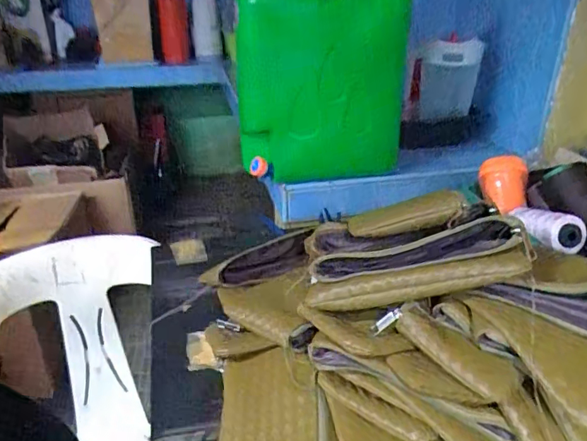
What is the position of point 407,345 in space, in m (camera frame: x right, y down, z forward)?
(0.106, 0.116, 0.444)

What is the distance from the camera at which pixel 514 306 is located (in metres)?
0.418

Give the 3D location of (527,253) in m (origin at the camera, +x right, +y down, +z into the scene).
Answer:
(0.204, 0.028, 0.417)

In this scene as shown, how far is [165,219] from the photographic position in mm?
2724

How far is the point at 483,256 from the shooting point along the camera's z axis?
0.426m

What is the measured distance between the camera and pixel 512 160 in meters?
0.752

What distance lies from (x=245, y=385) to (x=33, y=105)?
2.423 metres

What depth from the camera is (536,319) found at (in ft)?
1.318

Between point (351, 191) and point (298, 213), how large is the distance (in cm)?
13.1

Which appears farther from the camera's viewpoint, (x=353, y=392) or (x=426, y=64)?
(x=426, y=64)

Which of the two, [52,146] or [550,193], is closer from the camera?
[550,193]

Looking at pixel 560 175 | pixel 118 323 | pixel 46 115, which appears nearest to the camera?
pixel 560 175

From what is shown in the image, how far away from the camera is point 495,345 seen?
410mm

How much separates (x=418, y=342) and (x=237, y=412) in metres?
0.191

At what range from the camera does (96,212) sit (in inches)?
78.12

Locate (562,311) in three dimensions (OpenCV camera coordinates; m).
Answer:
(0.231, 0.079, 0.413)

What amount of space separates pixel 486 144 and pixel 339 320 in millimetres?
801

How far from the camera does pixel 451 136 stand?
1.164m

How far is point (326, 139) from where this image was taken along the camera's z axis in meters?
1.006

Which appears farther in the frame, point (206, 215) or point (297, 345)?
point (206, 215)

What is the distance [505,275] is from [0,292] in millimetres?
829

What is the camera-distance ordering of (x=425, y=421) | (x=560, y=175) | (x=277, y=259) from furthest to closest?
1. (x=560, y=175)
2. (x=277, y=259)
3. (x=425, y=421)

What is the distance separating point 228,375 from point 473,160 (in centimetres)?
82.6
